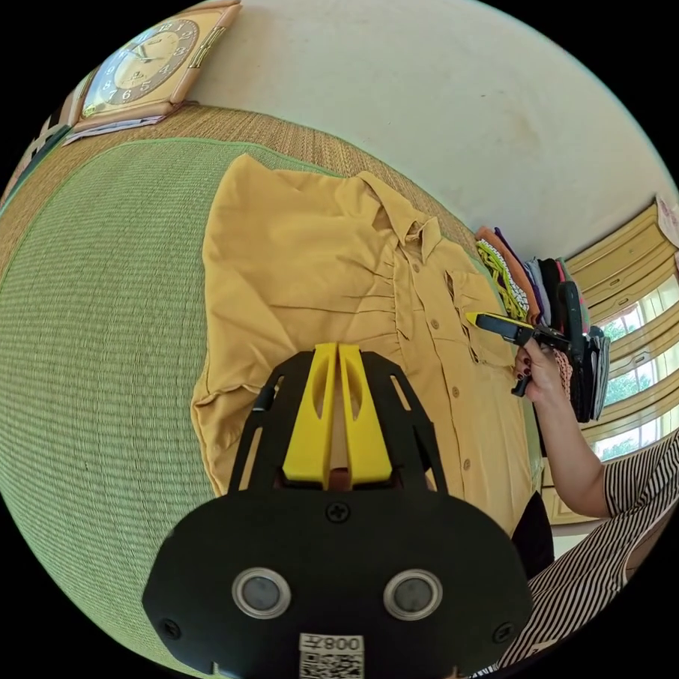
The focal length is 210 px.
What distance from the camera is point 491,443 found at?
1.065 feet

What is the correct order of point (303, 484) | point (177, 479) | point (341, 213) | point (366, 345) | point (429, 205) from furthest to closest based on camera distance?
point (429, 205)
point (341, 213)
point (366, 345)
point (177, 479)
point (303, 484)

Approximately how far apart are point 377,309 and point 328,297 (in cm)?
7.2

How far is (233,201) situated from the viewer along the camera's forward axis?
8.14 inches

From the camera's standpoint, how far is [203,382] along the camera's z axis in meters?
0.144

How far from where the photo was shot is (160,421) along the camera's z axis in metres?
0.128

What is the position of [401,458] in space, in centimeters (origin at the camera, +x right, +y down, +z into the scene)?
(2.1, 4.0, 6.3)

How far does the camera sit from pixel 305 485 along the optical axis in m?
0.058

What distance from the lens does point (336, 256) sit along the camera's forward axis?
0.828 ft

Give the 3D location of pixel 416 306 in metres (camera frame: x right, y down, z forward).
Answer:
(0.126, -0.054, 0.334)

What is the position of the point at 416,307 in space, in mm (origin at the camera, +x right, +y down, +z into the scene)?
(126, -53, 333)

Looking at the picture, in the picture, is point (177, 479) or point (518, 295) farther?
point (518, 295)

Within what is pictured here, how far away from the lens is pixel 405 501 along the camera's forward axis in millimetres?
47

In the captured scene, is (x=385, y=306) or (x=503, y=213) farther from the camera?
(x=503, y=213)

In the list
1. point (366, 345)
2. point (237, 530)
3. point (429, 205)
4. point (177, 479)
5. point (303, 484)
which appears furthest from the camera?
point (429, 205)

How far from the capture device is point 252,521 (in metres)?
0.040

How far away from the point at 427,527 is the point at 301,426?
54mm

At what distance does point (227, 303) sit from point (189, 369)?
6.6cm

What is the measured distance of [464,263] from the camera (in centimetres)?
50.6

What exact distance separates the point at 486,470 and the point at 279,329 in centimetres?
43.1

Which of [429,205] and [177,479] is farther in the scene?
[429,205]

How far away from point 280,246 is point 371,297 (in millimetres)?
130

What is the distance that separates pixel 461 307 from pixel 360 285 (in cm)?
28.3
